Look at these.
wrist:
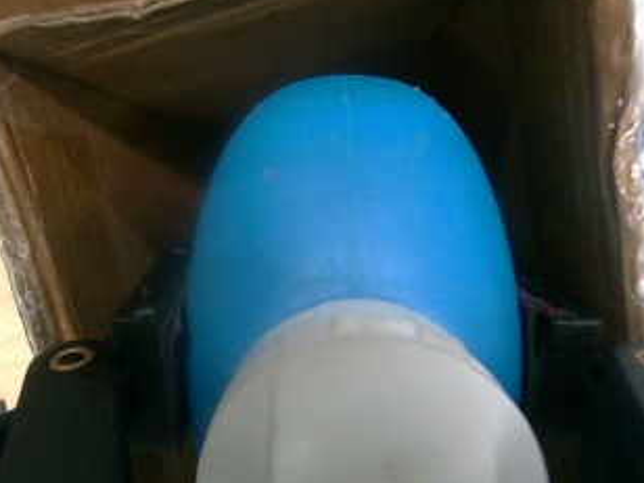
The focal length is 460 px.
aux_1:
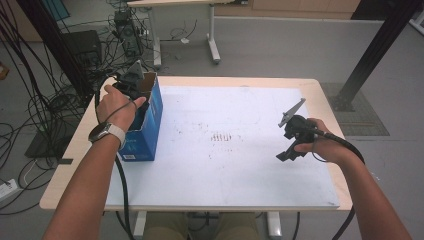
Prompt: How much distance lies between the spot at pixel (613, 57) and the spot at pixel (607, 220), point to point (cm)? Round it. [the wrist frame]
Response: approx. 2 cm

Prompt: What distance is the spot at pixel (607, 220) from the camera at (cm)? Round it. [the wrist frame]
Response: approx. 7 cm

